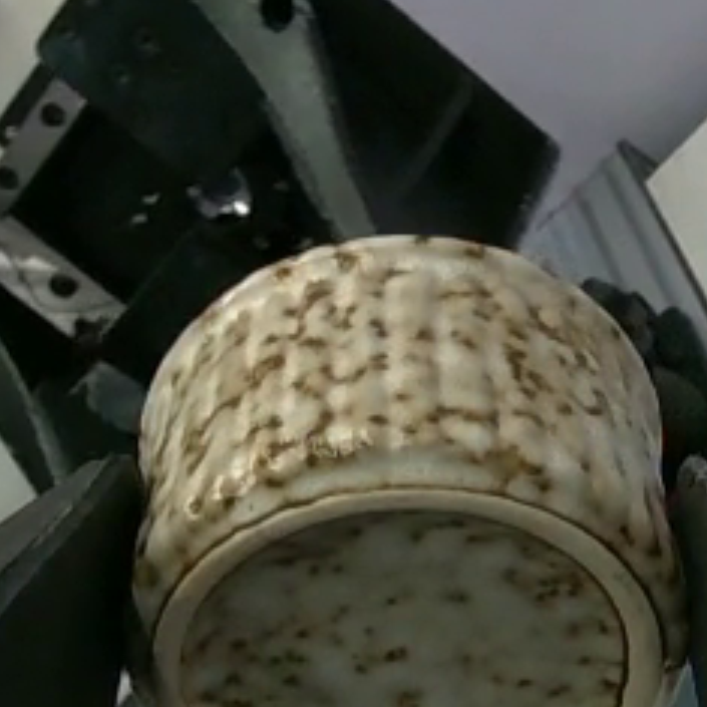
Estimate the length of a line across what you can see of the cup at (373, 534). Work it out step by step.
Real span ≈ 5.8 cm
Edge pixels: (139, 534), (675, 534)
Span in the image = 675 - 139 = 536 px
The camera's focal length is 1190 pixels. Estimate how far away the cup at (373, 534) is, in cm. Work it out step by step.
Depth = focal length × real span / span in the image = 1190 × 5.8 / 536 = 12.9 cm
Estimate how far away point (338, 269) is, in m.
0.14
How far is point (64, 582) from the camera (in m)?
0.11
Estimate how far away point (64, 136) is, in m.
0.26
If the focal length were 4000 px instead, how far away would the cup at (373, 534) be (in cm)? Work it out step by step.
Depth = focal length × real span / span in the image = 4000 × 5.8 / 536 = 43.3 cm
